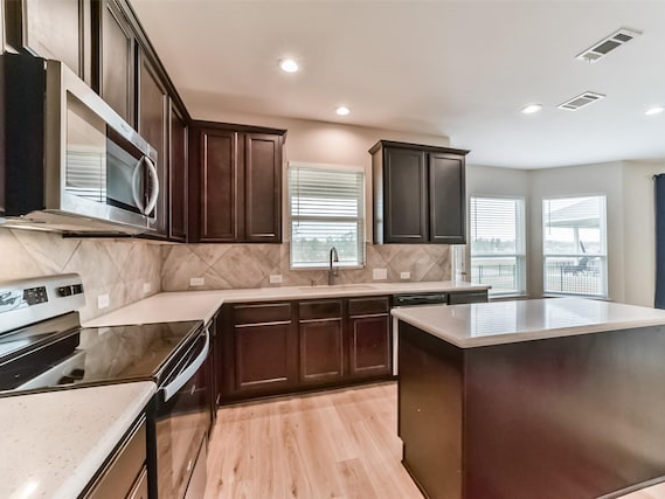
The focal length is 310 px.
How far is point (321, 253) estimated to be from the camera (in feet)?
11.6

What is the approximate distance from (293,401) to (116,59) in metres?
2.67

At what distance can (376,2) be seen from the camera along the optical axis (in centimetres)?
182

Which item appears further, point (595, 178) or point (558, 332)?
point (595, 178)

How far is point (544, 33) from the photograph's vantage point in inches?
79.7

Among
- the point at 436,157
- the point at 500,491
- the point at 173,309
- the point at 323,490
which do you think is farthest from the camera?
the point at 436,157

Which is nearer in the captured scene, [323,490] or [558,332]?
[558,332]

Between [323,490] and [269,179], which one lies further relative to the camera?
[269,179]

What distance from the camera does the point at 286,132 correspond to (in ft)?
11.0

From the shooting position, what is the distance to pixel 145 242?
2.71 meters

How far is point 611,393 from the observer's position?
1.59m

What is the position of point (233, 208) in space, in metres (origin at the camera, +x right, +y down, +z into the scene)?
(-0.94, -0.39, 2.97)

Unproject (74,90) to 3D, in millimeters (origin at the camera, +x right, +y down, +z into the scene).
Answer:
(-780, -481, 963)

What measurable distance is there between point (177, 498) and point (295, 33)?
2623mm

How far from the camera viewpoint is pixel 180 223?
263cm

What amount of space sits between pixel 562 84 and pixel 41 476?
384cm

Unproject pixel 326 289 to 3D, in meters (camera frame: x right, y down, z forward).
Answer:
(-0.06, 0.41, 3.18)

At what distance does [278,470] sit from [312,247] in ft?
6.97

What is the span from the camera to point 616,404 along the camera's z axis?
159cm

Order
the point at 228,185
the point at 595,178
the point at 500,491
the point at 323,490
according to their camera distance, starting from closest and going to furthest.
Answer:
the point at 500,491
the point at 323,490
the point at 228,185
the point at 595,178

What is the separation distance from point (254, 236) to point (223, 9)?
68.5 inches

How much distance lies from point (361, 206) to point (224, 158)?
1.57 m

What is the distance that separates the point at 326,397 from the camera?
280cm
